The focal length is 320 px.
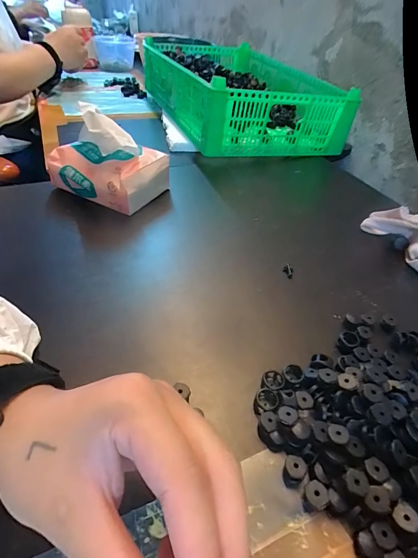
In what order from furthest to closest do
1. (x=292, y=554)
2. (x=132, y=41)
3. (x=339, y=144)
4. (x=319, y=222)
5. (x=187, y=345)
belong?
1. (x=132, y=41)
2. (x=339, y=144)
3. (x=319, y=222)
4. (x=187, y=345)
5. (x=292, y=554)

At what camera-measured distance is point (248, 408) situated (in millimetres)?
231

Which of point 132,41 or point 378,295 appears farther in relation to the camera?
point 132,41

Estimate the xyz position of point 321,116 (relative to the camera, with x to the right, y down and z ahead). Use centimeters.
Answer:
(19.8, -28.5, 55.3)

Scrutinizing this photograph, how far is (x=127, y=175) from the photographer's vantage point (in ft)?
1.27

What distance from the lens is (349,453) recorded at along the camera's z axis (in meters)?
0.19

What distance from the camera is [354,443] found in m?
0.20

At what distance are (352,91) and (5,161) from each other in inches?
28.12

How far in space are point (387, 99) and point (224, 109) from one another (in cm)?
32.6

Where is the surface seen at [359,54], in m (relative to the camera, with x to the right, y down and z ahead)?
(0.289, -0.430, 0.604)

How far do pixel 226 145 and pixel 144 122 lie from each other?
0.950 feet

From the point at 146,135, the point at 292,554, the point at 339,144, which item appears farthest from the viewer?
the point at 146,135

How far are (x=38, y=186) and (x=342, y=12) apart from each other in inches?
26.08

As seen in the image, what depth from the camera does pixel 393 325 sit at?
11.27 inches

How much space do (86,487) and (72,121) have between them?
0.72 metres

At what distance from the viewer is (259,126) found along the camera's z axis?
532 mm

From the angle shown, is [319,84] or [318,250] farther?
[319,84]

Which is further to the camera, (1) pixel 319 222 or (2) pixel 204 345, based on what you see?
(1) pixel 319 222

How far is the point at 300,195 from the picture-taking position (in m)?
0.49

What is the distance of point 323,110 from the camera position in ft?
1.79

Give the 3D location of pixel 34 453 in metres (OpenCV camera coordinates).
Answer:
(-0.072, 0.072, 0.130)

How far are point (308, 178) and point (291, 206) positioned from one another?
4.35 inches

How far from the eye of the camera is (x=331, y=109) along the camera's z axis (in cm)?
55.1
